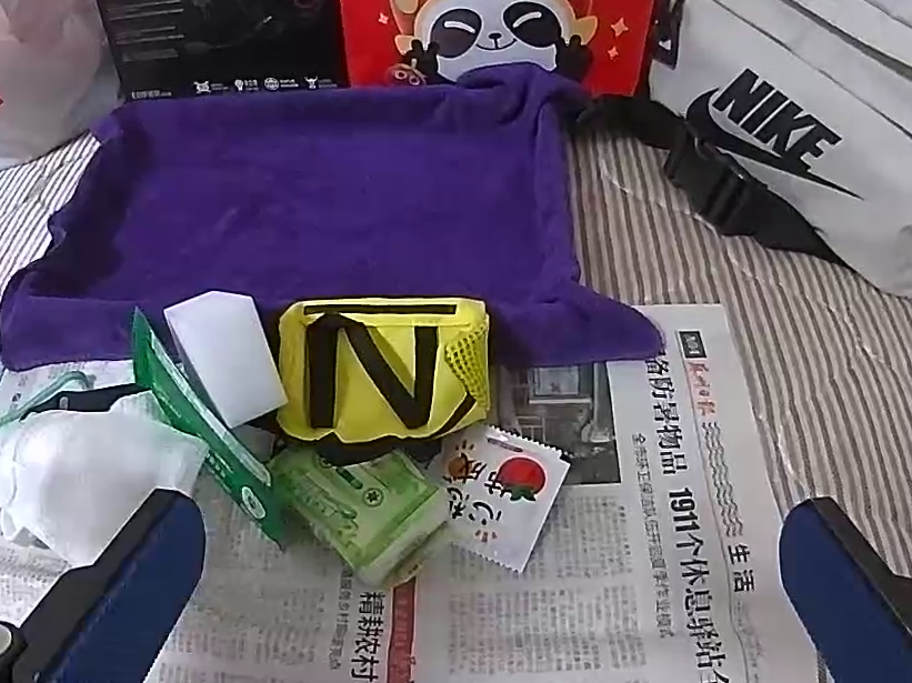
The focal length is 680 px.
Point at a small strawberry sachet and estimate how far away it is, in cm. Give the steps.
Pixel: (505, 493)
Edge pixels: (442, 470), (548, 516)
Size in pixels = √((548 − 442)² + (516 − 470)²) = 116 px
Real size ≈ 5.6 cm
Distance from the camera = focal length × real size ÷ size in pixels = 680 × 5.6 ÷ 116 = 32.8 cm
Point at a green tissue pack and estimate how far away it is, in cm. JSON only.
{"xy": [367, 504], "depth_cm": 28.6}
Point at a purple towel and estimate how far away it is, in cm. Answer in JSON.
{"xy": [322, 203], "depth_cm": 45.0}
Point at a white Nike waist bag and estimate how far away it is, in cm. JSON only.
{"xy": [900, 114], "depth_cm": 34.2}
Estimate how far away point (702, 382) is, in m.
0.364
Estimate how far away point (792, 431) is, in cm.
34.6
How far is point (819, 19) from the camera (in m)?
0.369
